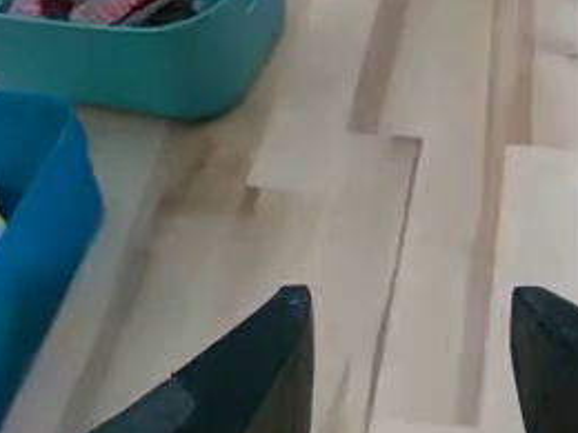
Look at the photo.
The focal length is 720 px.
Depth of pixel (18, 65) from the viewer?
roughly 41.1 centimeters
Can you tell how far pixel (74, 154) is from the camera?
roughly 33.9 centimeters
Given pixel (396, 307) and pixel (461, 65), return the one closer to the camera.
pixel (396, 307)
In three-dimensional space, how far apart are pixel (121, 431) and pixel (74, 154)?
roughly 29.0 centimeters
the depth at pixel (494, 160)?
roughly 36.5 centimeters
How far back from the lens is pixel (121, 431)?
roughly 6.6 centimeters
